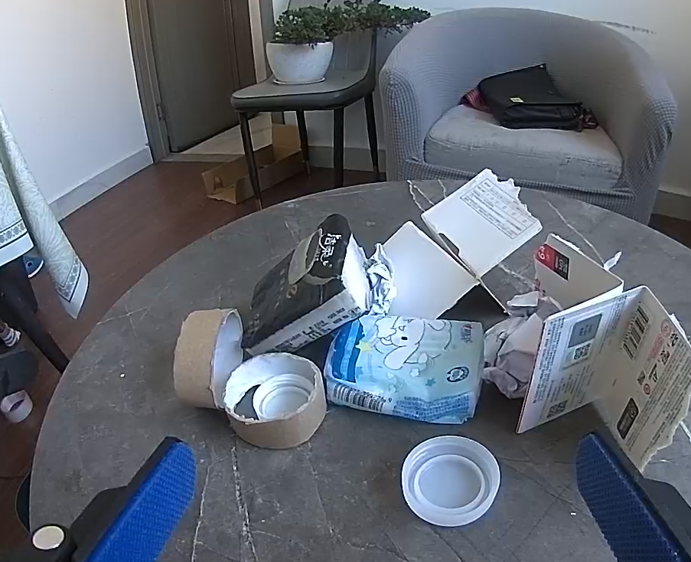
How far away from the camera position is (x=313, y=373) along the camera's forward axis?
0.745ft

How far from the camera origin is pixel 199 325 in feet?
0.727

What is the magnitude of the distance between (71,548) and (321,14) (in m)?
1.478

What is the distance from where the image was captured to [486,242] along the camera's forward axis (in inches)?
10.13

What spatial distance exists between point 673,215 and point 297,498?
5.842ft

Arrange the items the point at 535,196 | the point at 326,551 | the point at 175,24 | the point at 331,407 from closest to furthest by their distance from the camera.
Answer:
the point at 326,551 → the point at 331,407 → the point at 535,196 → the point at 175,24

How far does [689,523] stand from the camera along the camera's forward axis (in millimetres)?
57

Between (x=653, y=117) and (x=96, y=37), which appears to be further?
(x=96, y=37)

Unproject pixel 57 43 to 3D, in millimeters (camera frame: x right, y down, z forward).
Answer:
(-1329, -1080, 1639)

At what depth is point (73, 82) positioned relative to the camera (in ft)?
5.894

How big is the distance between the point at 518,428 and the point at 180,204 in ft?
6.009

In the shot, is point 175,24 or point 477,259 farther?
point 175,24

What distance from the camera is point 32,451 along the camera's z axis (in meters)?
0.825

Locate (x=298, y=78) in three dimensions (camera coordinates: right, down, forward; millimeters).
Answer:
(-161, -660, 1434)

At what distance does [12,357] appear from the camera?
0.567 ft

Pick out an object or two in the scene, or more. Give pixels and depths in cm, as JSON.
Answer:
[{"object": "blue tissue pack", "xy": [409, 366], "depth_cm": 22.7}, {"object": "grey armchair", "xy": [526, 151], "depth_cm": 100.3}, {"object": "black tissue pack", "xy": [301, 289], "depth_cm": 23.1}, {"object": "white plastic lid", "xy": [451, 481], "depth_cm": 18.1}, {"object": "potted plant", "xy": [309, 44], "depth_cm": 133.2}]

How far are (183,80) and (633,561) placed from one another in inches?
108.54

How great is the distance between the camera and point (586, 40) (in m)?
1.141
